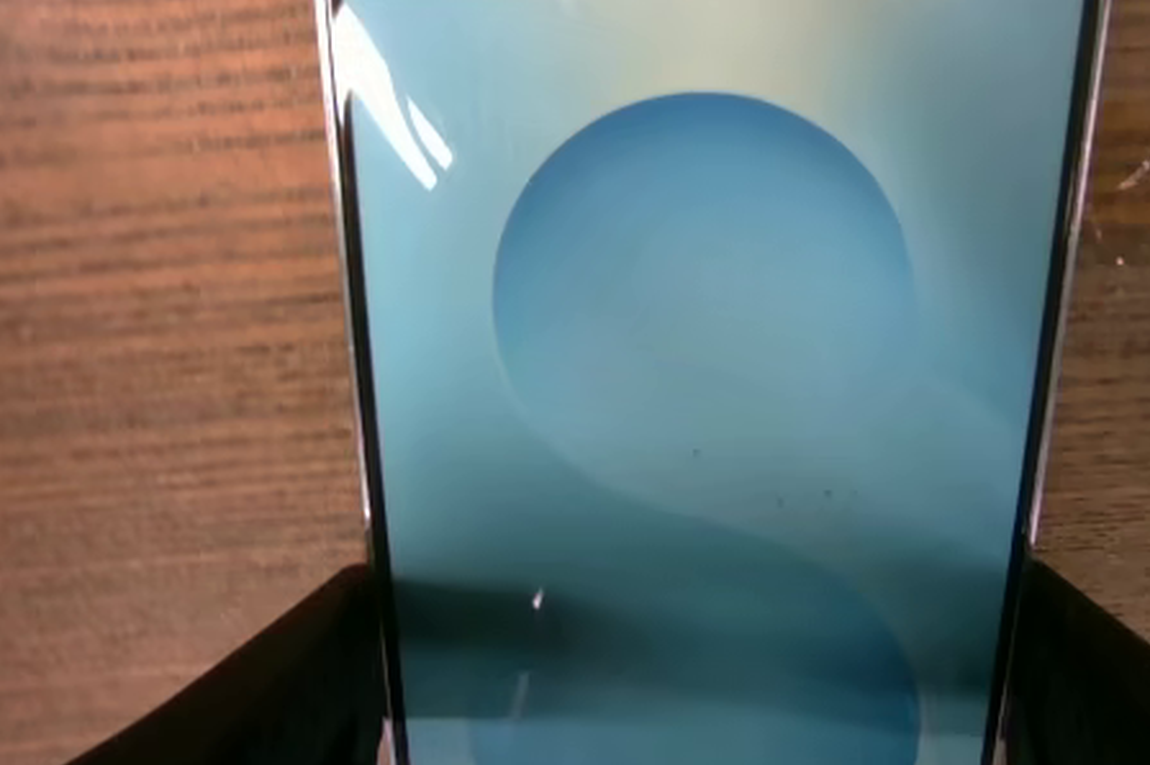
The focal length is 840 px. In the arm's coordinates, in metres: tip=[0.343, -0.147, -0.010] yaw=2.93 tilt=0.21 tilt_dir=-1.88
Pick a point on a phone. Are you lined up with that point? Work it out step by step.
Phone: at (712, 70)
Spot straight below the gripper: (686, 611)
Error right in the picture ≈ 0.002 m
Error up in the picture ≈ 0.059 m
Picture right, in the arm's axes = (cos(yaw), sin(yaw)) = (cos(2.93), sin(2.93)) = (-0.978, 0.210)
Picture up, in the arm's axes = (-sin(yaw), cos(yaw)) = (-0.210, -0.978)
Move = error right * picture right + error up * picture up = 0.002 * (-0.978, 0.210) + 0.059 * (-0.210, -0.978) = (-0.014, -0.057) m
New position = tip + move = (0.343, -0.147) + (-0.014, -0.057) = (0.329, -0.204) m
Distance to move = sqrt((-0.014)^2 + (-0.057)^2) = 0.059 m
Lined up (within 0.02 m)? 0.059 >= 0.02, so no
